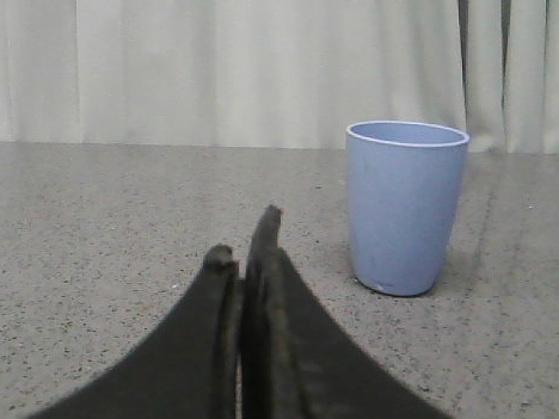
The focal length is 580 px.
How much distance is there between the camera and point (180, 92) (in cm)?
76.6

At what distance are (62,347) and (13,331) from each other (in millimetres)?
36

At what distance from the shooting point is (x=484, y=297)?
1.330 ft

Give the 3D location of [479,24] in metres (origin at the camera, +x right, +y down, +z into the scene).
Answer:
(0.260, -0.241, 0.758)

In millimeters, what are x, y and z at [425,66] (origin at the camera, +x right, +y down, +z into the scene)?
(194, -190, 774)

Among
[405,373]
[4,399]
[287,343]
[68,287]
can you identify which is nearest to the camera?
[287,343]

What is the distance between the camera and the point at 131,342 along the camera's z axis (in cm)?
33.2

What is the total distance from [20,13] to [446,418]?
784 millimetres

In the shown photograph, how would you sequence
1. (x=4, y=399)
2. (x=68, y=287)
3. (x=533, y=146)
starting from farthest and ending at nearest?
(x=533, y=146), (x=68, y=287), (x=4, y=399)

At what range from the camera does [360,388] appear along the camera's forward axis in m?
0.070

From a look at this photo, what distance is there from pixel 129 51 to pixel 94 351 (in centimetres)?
51.5

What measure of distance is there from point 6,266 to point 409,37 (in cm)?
56.7

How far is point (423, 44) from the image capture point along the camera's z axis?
0.763 metres

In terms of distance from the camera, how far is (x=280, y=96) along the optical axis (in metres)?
0.778

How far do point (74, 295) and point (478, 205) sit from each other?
0.397m

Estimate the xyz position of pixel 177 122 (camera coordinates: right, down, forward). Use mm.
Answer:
(-138, -118, 781)

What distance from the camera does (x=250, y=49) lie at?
0.753 meters

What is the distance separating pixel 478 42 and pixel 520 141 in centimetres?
15.3

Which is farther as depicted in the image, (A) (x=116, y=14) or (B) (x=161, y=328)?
(A) (x=116, y=14)

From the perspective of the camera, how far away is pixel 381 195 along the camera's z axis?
37.1 cm

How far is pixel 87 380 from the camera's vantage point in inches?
11.73

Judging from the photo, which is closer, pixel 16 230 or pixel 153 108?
pixel 16 230

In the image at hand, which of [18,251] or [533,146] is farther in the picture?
[533,146]
